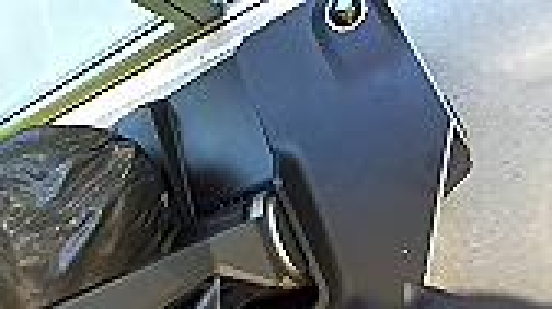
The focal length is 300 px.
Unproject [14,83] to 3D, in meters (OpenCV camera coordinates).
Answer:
(-0.931, -0.254, 1.058)

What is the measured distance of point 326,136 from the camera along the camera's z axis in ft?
1.340

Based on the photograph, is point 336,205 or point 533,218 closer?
point 336,205

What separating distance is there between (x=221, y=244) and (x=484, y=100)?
59.2cm

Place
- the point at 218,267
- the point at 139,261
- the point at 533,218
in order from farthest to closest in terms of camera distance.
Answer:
the point at 533,218 > the point at 139,261 > the point at 218,267

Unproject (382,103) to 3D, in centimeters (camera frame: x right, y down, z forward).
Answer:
(14.0, -6.6, 38.5)

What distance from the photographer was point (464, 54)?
1.963 feet

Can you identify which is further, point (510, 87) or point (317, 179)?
point (510, 87)

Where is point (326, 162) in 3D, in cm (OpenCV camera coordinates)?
(7.1, 1.1, 40.5)

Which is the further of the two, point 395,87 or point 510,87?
point 510,87

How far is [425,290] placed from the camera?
9.4 centimetres

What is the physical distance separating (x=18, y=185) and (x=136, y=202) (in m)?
0.124

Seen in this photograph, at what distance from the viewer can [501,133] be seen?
58.5cm

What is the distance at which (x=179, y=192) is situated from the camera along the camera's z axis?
50.9 cm

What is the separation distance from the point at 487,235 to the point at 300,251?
46.1cm

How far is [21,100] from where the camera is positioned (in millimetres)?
1052

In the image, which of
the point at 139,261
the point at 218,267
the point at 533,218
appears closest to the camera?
the point at 218,267

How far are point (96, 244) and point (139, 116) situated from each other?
0.941 feet

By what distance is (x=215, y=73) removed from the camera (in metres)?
0.528

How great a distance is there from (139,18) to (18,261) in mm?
739

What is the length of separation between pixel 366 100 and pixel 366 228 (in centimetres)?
16.7

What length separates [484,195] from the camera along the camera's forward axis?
0.598m

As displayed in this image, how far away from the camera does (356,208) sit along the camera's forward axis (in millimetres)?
383
